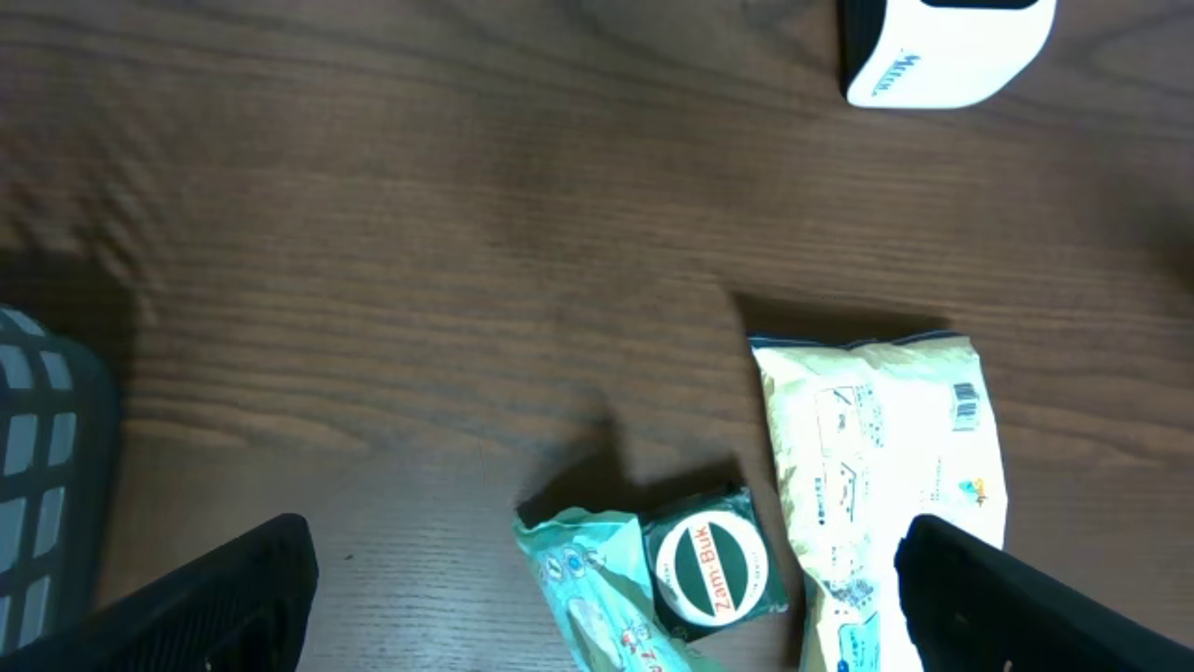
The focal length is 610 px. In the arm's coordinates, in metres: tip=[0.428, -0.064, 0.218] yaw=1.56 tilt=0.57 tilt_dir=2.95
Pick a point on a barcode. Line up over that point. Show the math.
Barcode: pixel (963, 391)
Going straight down, the gripper lands at: (549, 447)
Offset right in the picture ≈ 0.200 m
Offset up in the picture ≈ 0.031 m
Picture right, in the arm's axes = (cos(yaw), sin(yaw)) = (cos(1.56), sin(1.56)) = (0.011, 1.000)
Picture up, in the arm's axes = (-sin(yaw), cos(yaw)) = (-1.000, 0.011)
Move = offset right × picture right + offset up × picture up = 0.200 × (0.011, 1.000) + 0.031 × (-1.000, 0.011) = (-0.029, 0.200) m
New position = tip + move = (0.428, -0.064) + (-0.029, 0.200) = (0.399, 0.136) m
Length of the move = √((-0.029)² + 0.200²) = 0.202 m
Lined up before moving (within 0.02 m)? 0.202 ≥ 0.02, so no
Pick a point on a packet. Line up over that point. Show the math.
Packet: pixel (881, 419)
Going straight down, the gripper lands at: (549, 447)
Offset right in the picture ≈ 0.149 m
Offset up in the picture ≈ 0.018 m
Picture right, in the arm's axes = (cos(yaw), sin(yaw)) = (cos(1.56), sin(1.56)) = (0.011, 1.000)
Picture up, in the arm's axes = (-sin(yaw), cos(yaw)) = (-1.000, 0.011)
Move = offset right × picture right + offset up × picture up = 0.149 × (0.011, 1.000) + 0.018 × (-1.000, 0.011) = (-0.016, 0.149) m
New position = tip + move = (0.428, -0.064) + (-0.016, 0.149) = (0.412, 0.085) m
Length of the move = √((-0.016)² + 0.149²) = 0.150 m
Lined up before moving (within 0.02 m)? 0.150 ≥ 0.02, so no
